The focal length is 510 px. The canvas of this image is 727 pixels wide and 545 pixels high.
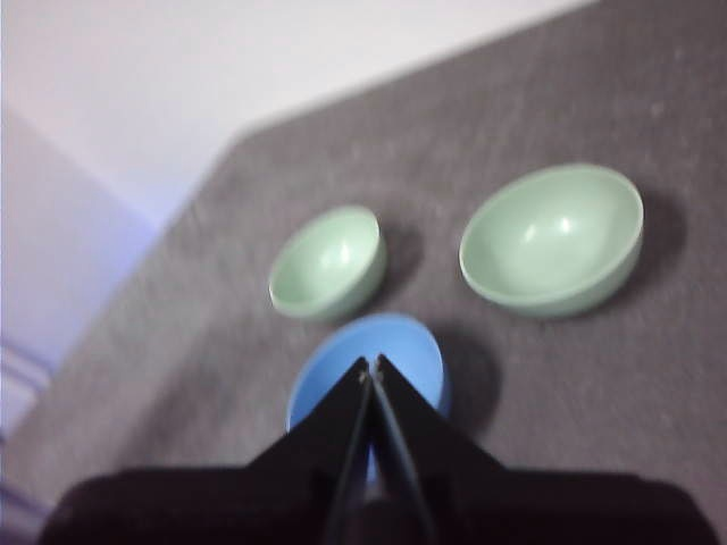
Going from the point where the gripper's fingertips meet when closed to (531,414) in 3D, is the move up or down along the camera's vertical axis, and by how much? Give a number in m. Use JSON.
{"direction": "down", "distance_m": 0.076}

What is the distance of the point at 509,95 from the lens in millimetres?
628

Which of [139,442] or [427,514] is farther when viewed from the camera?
[139,442]

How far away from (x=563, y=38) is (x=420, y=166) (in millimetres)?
240

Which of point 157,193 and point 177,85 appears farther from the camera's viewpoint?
point 157,193

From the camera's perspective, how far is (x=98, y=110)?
1156 millimetres

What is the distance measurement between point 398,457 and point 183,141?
3.957 feet

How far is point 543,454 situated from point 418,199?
0.336m

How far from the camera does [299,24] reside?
0.838 meters

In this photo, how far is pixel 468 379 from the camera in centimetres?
40.8

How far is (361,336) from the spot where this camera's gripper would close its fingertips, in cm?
30.5

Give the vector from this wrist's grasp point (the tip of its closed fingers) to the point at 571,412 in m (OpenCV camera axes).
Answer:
(0.135, 0.070, 0.214)

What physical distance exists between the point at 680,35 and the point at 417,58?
397 millimetres

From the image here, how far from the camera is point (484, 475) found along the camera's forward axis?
2.49 inches

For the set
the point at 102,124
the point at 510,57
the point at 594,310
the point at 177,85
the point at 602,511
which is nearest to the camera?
the point at 602,511

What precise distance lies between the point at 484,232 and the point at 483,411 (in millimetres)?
154

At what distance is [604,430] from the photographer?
0.329 meters

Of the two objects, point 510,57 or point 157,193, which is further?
point 157,193

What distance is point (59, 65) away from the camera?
3.529 ft

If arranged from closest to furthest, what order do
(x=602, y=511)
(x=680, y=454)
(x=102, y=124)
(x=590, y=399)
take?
(x=602, y=511), (x=680, y=454), (x=590, y=399), (x=102, y=124)

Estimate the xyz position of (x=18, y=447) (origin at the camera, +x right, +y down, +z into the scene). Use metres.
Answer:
(-0.517, 0.260, 0.748)

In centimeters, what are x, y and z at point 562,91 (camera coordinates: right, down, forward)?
(21.2, -20.1, 57.5)

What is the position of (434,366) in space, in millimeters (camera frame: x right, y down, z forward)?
(48, 74, 395)

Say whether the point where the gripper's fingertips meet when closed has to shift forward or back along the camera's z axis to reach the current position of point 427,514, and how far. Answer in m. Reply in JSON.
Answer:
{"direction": "back", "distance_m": 0.062}

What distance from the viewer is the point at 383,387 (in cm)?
11.1

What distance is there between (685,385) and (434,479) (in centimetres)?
31.3

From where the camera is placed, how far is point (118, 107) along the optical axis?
1.134 meters
